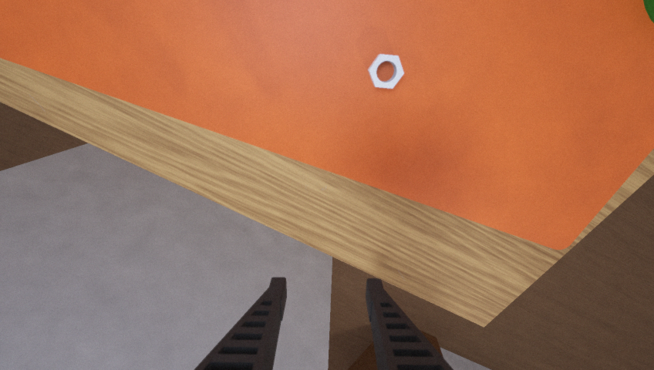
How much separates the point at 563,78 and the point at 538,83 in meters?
0.015

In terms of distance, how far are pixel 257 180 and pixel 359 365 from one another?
4.901 feet

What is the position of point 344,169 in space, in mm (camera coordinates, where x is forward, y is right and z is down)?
(215, 13, -12)

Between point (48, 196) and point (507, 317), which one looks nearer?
point (48, 196)

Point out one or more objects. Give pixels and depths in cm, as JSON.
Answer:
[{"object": "nut", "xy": [396, 73], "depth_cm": 17.8}]

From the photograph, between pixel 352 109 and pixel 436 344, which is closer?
pixel 352 109

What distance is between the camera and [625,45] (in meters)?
0.174

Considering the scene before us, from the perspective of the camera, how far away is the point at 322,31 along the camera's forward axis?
0.585 feet

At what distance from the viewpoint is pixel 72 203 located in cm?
58.9

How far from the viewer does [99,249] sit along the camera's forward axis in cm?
53.4

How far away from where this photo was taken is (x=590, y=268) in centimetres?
115.7

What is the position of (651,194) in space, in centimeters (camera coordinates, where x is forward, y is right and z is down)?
(101.8, 117.9, 3.5)

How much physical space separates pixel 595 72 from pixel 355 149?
161mm

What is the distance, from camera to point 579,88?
7.27 inches

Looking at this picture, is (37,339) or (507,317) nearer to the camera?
(37,339)

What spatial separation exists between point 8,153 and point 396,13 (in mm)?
1539

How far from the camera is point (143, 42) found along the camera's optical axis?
0.185m

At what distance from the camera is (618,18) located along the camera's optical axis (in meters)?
0.168
